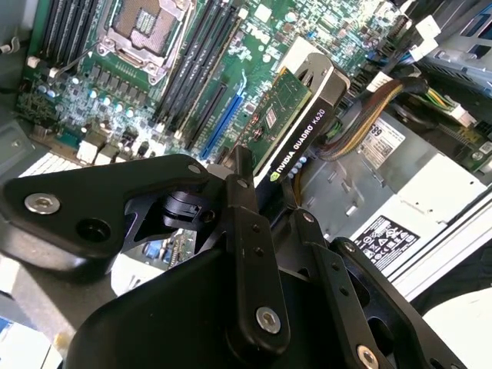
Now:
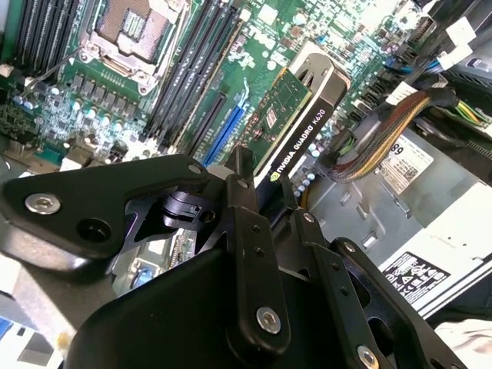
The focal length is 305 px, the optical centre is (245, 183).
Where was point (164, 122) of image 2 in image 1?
[171, 109]
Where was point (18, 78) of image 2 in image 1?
[43, 69]
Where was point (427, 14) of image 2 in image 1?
[403, 13]
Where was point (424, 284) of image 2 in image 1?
[398, 246]
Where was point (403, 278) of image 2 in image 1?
[380, 240]
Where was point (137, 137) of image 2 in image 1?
[147, 123]
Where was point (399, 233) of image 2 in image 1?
[375, 200]
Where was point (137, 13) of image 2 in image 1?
[148, 12]
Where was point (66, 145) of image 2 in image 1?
[83, 130]
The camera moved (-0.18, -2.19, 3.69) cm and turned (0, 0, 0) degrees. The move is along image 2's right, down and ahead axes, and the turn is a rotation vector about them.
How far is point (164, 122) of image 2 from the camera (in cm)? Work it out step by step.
Match in image 1: (171, 109)
Lens distortion: small
With the camera's turn undone = (171, 109) rotated by (0, 0, 0) degrees = (171, 109)
Shift in y = 109 − 122 = -13 px
Pixels from centre = 109 − 183 = -74 px
Depth = (focal length × move down − pixels from centre × move ahead) / shift = (305 × (-2.19) − (-74) × 3.69) / (-13) = (-667.95 − (-273.06)) / (-13) = -394.89 / (-13) = 30.4 cm
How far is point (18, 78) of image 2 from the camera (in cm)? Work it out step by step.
Match in image 1: (43, 69)
Lens distortion: small
With the camera's turn undone = (43, 69) rotated by (0, 0, 0) degrees = (43, 69)
Shift in x = 43 − 18 = 25 px
Pixels from centre = 43 − 245 = -202 px
Depth = (focal length × move right − pixels from centre × move ahead) / shift = (305 × (-0.18) − (-202) × 3.69) / 25 = (-54.9 − (-745.38)) / 25 = 690.48 / 25 = 27.6 cm
